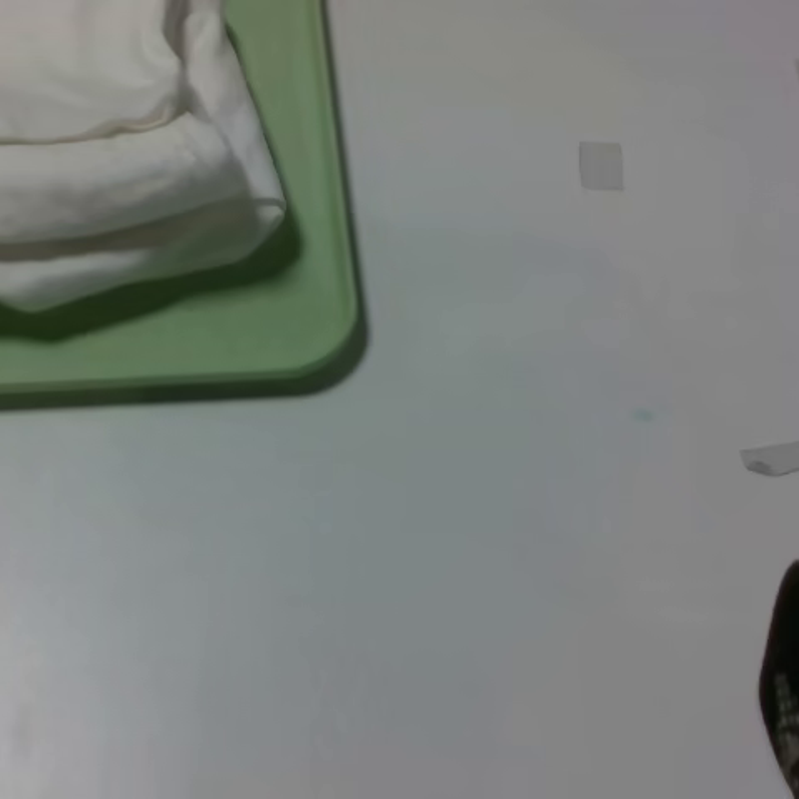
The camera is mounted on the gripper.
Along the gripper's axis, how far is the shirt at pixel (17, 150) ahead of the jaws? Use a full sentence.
The remaining forward travel before the fingers are even with the shirt is 287 mm.
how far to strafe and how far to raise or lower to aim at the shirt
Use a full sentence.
Relative to where the gripper currently aims, the shirt lies 111 mm to the left and 14 mm up.
